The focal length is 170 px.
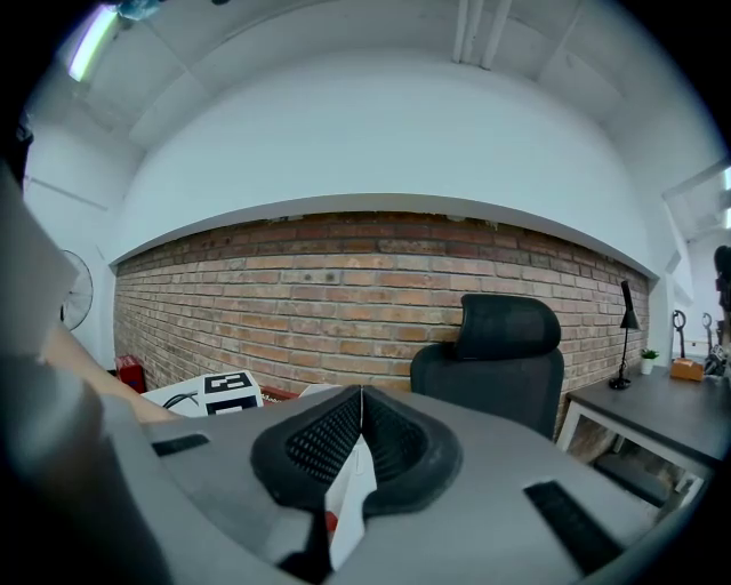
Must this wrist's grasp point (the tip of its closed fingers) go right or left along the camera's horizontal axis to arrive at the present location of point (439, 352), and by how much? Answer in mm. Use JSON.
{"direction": "right", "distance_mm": 185}

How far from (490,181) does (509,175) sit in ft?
0.320

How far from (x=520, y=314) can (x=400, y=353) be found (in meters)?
0.359

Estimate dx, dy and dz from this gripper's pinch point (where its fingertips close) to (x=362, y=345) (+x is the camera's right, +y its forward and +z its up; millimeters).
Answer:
(-5, 436, -111)

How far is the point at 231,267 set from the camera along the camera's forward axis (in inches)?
24.41

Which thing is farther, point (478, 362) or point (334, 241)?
point (334, 241)

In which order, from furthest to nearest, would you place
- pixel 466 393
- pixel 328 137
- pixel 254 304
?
1. pixel 254 304
2. pixel 328 137
3. pixel 466 393

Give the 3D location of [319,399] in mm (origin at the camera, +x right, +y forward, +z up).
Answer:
(-26, 84, -57)

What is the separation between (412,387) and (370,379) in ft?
0.660

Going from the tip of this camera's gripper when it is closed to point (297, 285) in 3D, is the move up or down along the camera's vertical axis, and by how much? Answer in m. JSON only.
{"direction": "up", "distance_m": 0.086}

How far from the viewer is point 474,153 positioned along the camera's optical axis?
410 mm

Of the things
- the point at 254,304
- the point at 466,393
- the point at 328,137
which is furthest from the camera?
the point at 254,304

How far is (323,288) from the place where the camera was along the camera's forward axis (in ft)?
1.870

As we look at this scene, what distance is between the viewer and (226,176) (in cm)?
48.9

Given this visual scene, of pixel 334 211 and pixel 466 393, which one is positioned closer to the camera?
pixel 466 393

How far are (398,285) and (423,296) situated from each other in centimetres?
8.8

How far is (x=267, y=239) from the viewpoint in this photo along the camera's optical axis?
23.95 inches

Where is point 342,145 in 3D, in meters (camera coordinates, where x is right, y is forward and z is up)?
(-0.077, 0.448, 0.475)

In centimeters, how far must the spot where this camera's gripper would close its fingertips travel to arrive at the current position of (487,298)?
40.6

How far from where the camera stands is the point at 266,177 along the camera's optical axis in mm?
466

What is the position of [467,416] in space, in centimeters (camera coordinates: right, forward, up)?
(4.5, 6.1, -5.4)

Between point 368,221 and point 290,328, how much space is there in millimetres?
462

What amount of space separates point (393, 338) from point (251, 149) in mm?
895

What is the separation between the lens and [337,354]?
1.799 ft

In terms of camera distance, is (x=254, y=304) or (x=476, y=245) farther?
(x=254, y=304)

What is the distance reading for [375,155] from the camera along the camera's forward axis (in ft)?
1.432

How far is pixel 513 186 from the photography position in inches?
15.44
